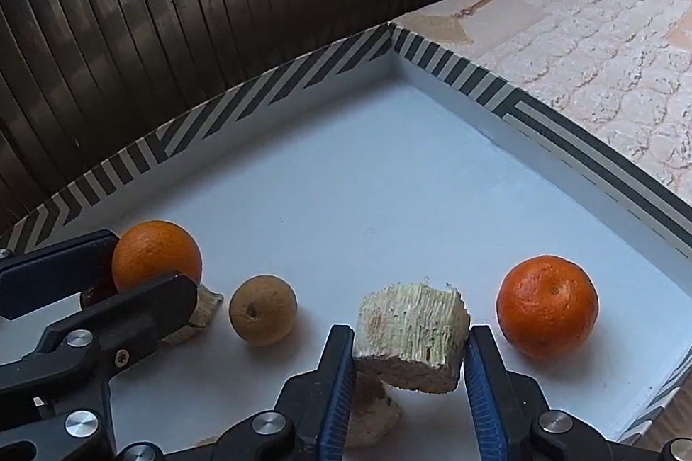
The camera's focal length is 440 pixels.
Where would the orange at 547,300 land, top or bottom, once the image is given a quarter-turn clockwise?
bottom
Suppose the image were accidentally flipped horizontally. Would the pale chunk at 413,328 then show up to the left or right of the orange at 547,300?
right
